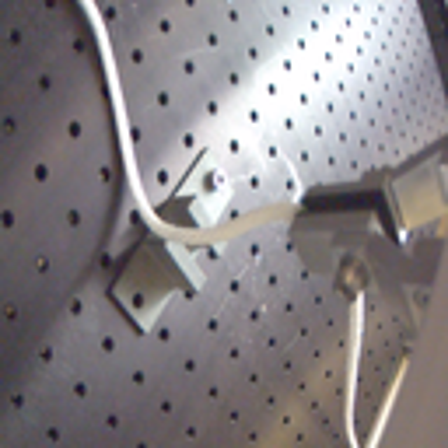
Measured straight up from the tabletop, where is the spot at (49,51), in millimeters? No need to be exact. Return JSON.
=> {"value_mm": 0}
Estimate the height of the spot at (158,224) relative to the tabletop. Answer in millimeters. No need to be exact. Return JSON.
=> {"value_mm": 21}
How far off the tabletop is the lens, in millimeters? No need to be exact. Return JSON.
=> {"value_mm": 194}
